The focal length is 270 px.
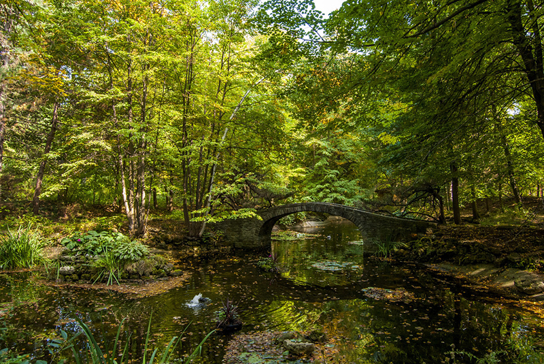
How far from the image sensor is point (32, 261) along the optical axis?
7.54 m

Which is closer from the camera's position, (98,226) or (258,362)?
(258,362)

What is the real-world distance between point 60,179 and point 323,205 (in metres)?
10.9

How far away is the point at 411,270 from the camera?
928cm

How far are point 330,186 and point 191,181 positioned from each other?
9.12m

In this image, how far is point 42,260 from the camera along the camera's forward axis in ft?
24.7

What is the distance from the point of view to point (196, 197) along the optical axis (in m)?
11.9

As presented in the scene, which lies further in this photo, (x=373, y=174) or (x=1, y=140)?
(x=373, y=174)

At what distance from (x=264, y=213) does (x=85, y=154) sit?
25.4 ft

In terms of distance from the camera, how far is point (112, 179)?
42.7 ft

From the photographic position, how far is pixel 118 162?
37.2ft

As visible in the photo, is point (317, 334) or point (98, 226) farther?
point (98, 226)

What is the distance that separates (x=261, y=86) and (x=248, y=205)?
582 centimetres

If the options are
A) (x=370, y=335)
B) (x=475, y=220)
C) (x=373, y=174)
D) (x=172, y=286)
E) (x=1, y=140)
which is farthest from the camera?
(x=373, y=174)

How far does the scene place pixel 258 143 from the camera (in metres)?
11.3

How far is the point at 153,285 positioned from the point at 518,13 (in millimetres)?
9449

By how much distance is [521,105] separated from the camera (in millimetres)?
9812

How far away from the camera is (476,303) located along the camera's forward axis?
6004mm

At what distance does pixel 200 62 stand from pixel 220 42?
1.17 metres

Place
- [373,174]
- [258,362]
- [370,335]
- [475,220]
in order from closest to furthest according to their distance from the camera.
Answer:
[258,362]
[370,335]
[475,220]
[373,174]

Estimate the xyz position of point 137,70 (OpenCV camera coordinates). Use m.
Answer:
(-4.52, -3.73, 9.19)

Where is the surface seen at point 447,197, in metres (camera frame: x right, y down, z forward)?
(9.46, 0.84, 14.77)

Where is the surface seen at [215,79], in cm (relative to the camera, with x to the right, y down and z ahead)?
(-224, -404, 1080)
